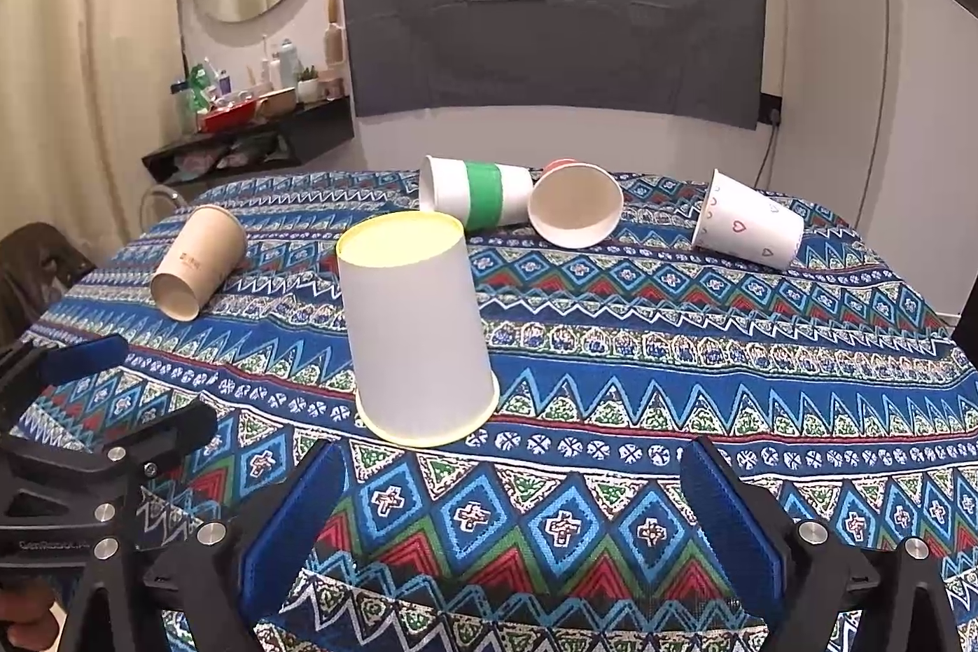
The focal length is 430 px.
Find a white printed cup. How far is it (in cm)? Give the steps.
Location: (575, 204)
Edge pixels: (533, 189), (618, 221)
Size in the image = √((618 - 533)² + (221 - 189)²) = 91 px
True size ≈ 7.5 cm
Depth = focal length × true size / size in the image = 430 × 7.5 / 91 = 35.4 cm
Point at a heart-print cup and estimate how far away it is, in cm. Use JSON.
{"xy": [743, 223], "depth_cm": 30.6}
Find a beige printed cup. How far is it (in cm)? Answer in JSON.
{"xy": [210, 244], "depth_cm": 28.6}
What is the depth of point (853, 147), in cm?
61.5
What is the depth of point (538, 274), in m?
0.320
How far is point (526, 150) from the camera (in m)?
1.124
